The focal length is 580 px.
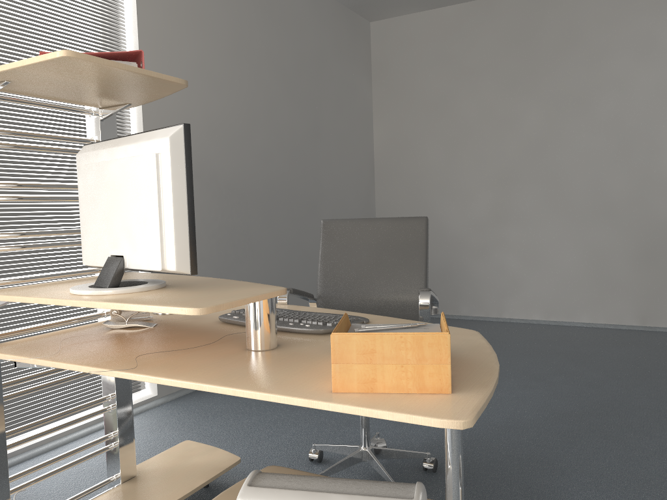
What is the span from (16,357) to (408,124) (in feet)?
15.7

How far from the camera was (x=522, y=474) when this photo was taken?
232 cm

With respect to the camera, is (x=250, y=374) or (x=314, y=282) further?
(x=314, y=282)

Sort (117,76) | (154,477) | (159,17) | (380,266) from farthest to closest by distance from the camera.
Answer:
(159,17) → (380,266) → (154,477) → (117,76)

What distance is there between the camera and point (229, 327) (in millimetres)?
1786

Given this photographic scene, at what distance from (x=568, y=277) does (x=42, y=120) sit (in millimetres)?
4300

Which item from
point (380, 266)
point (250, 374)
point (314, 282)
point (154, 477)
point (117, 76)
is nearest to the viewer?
point (250, 374)

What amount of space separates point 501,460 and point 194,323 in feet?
4.78

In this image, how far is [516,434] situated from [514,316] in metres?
2.79

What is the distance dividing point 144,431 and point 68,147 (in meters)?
1.49

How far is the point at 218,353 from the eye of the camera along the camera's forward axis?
57.2 inches

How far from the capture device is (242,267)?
405cm

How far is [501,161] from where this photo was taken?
534 cm

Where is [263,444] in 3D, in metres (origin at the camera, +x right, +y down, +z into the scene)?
(-0.33, 0.91, 2.71)

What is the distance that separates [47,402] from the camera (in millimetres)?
2816

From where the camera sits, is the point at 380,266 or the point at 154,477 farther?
the point at 380,266

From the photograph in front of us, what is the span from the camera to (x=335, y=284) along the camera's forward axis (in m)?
2.53

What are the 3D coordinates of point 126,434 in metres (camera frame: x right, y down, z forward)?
(-0.74, 0.66, 2.08)

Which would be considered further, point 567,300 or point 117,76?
point 567,300

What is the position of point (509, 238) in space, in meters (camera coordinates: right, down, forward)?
(1.63, -0.11, 5.36)

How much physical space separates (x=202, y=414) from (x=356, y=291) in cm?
127

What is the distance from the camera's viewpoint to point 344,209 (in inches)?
212

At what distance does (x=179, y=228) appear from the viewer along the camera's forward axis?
1.42m
